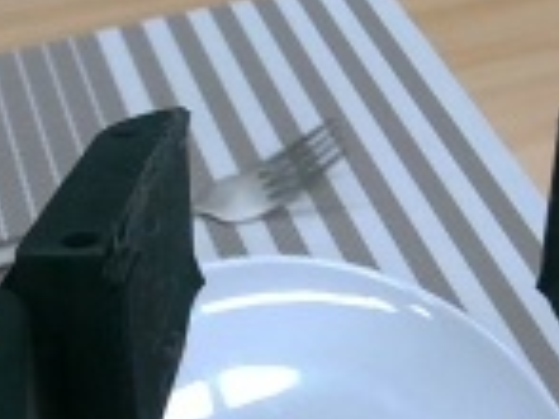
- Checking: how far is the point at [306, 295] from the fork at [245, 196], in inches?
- Roughly 2.4in in a straight line.
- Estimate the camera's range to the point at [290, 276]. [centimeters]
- Around 30.1cm.
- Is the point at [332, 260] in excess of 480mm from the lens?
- no
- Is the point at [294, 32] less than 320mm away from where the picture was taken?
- no
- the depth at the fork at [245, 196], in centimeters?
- Close to 34.2cm.
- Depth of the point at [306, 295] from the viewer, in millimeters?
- Its depth is about 300mm.
